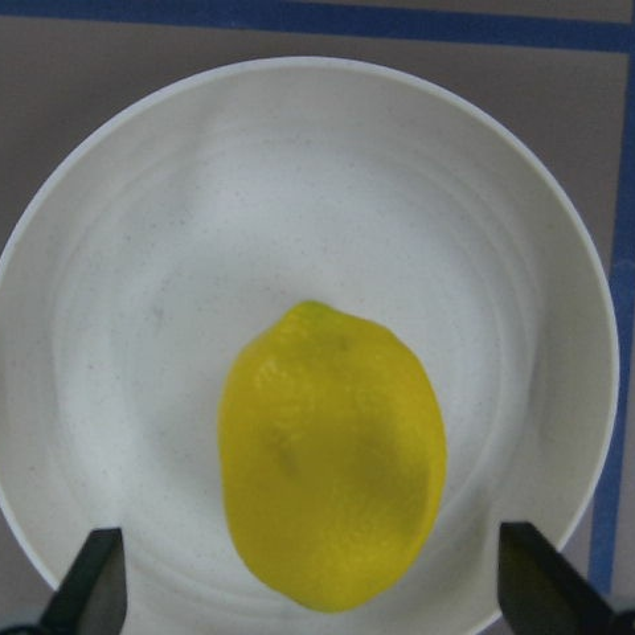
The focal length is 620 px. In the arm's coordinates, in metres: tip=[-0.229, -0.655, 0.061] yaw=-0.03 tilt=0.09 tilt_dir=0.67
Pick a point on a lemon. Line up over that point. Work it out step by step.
Lemon: at (332, 457)
Spot straight below the gripper: (307, 539)
Offset right in the picture: about 0.005 m
Offset up in the picture: about 0.025 m
Picture right, in the arm's axes = (cos(yaw), sin(yaw)) = (cos(-0.03), sin(-0.03)) = (1.000, -0.030)
Picture up, in the arm's axes = (-sin(yaw), cos(yaw)) = (0.030, 1.000)
Move = offset right * picture right + offset up * picture up = 0.005 * (1.000, -0.030) + 0.025 * (0.030, 1.000) = (0.006, 0.025) m
Goal = tip + move = (-0.229, -0.655) + (0.006, 0.025) = (-0.223, -0.630) m
Length of the move = sqrt(0.006^2 + 0.025^2) = 0.026 m
Lined up already (within 0.02 m)? 0.026 >= 0.02, so no
